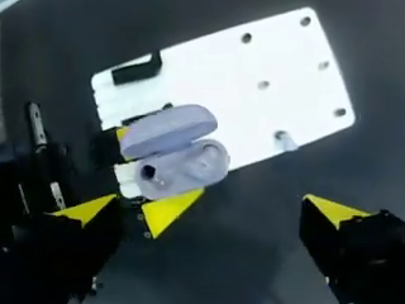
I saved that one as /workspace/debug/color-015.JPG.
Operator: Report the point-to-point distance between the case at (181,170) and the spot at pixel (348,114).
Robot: 0.248 m
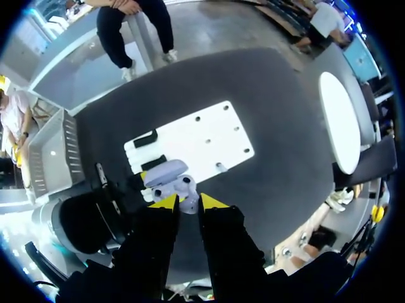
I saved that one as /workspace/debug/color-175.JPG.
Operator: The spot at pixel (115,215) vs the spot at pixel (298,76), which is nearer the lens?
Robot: the spot at pixel (115,215)
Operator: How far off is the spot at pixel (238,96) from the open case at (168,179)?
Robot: 0.311 m
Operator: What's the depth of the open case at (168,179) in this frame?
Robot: 0.130 m
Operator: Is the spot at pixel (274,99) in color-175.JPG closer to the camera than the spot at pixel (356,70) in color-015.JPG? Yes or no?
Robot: no
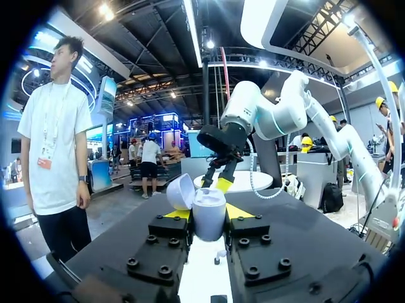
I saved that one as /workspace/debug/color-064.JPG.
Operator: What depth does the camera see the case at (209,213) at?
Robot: 0.088 m
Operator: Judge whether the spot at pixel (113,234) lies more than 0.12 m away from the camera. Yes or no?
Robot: yes
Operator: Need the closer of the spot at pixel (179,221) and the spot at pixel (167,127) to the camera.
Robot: the spot at pixel (179,221)
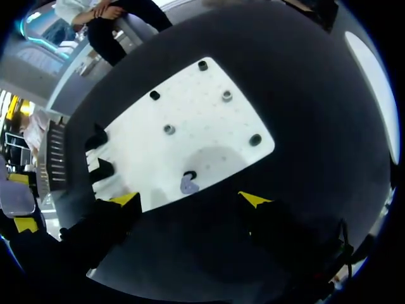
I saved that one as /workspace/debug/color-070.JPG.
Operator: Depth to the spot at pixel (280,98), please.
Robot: 0.135 m
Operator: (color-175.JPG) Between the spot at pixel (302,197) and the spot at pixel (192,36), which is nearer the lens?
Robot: the spot at pixel (302,197)
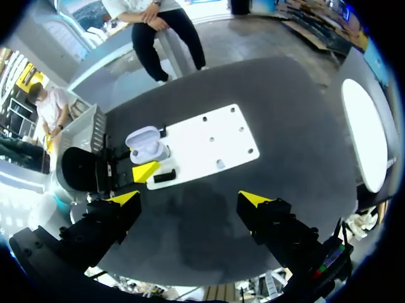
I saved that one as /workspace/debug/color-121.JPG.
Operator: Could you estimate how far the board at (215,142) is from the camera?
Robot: 0.327 m
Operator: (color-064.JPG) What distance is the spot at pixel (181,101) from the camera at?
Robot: 6.050 m
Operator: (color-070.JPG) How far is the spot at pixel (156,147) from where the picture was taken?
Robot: 0.165 m
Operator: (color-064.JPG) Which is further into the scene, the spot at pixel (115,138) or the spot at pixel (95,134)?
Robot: the spot at pixel (115,138)
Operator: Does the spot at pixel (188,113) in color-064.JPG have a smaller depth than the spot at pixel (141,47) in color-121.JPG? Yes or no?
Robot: no
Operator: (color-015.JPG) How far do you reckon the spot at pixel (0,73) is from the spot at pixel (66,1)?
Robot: 0.159 m
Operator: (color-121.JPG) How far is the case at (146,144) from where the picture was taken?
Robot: 0.167 m
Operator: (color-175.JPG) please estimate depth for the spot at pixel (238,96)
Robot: 0.341 m
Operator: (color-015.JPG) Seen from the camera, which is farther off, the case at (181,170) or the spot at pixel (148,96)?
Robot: the spot at pixel (148,96)
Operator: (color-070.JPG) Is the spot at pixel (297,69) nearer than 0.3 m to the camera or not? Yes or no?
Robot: yes
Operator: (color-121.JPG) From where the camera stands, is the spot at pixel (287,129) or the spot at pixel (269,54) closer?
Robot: the spot at pixel (287,129)
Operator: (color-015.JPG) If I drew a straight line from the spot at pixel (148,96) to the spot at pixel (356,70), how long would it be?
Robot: 0.261 m
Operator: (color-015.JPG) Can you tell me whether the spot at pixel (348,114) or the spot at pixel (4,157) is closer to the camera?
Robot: the spot at pixel (348,114)
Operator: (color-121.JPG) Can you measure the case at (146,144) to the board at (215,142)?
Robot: 0.196 m
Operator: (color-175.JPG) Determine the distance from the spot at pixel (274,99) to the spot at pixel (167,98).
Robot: 0.322 m
